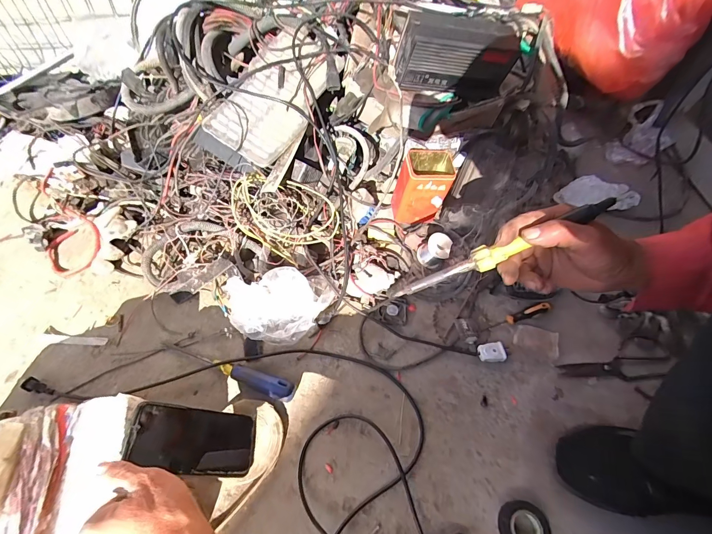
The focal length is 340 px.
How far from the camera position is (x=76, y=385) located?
546mm

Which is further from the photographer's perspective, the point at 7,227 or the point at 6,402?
the point at 7,227

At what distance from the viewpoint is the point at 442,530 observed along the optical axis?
444mm

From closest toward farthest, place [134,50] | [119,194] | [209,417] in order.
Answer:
[209,417], [119,194], [134,50]

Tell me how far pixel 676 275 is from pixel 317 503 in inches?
19.74

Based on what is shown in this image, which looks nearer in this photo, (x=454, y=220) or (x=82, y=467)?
(x=82, y=467)

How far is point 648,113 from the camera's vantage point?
75.9 cm

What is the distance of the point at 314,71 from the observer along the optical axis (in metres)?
0.662

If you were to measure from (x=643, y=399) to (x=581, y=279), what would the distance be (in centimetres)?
32.2

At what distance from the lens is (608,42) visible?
1.969 ft

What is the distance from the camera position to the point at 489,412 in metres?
0.535

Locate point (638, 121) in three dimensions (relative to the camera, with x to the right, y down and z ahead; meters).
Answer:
(0.652, -0.336, 0.779)

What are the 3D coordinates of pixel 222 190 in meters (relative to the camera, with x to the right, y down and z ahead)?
(-0.251, -0.143, 0.633)

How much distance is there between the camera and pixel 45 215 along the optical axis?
0.723 meters

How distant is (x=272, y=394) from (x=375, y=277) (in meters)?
0.268

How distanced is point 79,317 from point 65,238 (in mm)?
202

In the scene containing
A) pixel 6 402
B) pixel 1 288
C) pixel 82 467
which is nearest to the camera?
pixel 82 467

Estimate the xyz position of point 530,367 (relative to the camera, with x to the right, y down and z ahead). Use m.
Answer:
(0.295, 0.170, 0.570)

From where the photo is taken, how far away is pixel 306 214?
681 millimetres

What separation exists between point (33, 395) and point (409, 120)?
763 millimetres

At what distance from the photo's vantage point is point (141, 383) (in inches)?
21.62

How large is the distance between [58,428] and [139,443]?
0.091 metres

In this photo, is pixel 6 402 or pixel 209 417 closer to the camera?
pixel 209 417
